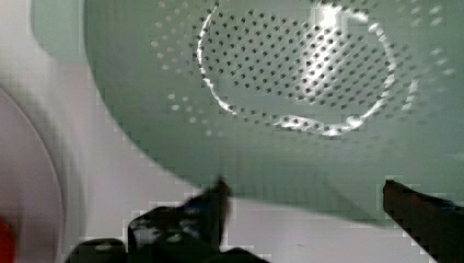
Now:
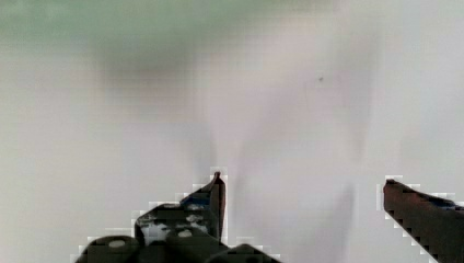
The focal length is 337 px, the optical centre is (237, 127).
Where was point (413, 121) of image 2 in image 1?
out of view
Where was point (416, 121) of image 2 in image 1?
out of view
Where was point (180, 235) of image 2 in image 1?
on the gripper
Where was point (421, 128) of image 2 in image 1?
out of view
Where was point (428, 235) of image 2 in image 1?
on the gripper
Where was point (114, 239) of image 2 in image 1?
on the gripper
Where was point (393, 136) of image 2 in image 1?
out of view
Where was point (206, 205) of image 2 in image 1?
on the gripper
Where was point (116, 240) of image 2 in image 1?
on the gripper
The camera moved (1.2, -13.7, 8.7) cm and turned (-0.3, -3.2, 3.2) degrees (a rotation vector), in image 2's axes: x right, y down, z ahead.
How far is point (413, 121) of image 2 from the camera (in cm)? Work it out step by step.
Match in image 1: out of view, so can't triangulate
Depth by eye ≈ 17.1 cm
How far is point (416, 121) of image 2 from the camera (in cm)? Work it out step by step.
Match in image 1: out of view, so can't triangulate
Depth by eye ≈ 17.1 cm
